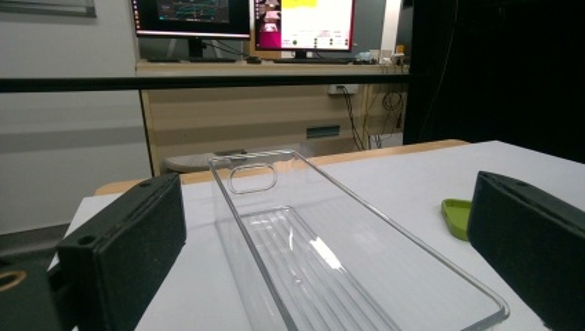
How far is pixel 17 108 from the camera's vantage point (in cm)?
109.6

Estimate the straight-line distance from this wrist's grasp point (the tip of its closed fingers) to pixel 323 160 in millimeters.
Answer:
489

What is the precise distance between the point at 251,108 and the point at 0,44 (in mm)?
935

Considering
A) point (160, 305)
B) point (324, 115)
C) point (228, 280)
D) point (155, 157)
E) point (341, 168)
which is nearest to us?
point (160, 305)

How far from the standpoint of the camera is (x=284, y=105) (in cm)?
155.3

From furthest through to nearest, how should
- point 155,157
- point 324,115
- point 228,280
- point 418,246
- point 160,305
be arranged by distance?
1. point 324,115
2. point 155,157
3. point 228,280
4. point 160,305
5. point 418,246

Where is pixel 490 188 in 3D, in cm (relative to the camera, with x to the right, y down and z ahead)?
(5.6, 0.7, 8.4)

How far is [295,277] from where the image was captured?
0.831 feet

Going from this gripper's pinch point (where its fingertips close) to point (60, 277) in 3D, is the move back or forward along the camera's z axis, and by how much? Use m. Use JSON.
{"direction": "back", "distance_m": 0.056}

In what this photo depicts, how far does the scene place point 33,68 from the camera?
1081 millimetres

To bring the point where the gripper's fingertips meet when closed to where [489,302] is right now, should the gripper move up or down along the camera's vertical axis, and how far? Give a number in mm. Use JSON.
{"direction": "down", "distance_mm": 62}

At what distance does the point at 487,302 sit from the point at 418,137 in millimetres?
1612

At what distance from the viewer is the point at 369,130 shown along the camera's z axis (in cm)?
181.2

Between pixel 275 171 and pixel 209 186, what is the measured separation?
13.1 centimetres

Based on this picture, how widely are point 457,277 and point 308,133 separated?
1.529 metres

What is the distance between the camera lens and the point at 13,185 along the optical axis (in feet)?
3.848

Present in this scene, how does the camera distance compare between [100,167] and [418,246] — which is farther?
[100,167]

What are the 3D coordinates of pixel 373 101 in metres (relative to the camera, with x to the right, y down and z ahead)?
(0.466, -0.367, 1.746)

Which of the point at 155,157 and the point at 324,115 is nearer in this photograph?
the point at 155,157

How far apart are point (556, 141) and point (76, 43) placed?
179.0 cm

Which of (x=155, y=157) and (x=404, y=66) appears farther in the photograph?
(x=404, y=66)

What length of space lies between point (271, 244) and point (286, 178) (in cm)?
8.4

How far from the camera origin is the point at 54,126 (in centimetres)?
116.0

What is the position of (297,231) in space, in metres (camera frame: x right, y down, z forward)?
(0.004, 0.072, 0.321)

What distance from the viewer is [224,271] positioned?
0.261 m

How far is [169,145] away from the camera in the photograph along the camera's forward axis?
4.606 feet

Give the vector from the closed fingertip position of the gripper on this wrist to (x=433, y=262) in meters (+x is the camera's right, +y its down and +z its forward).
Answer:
(0.072, 0.050, 0.059)
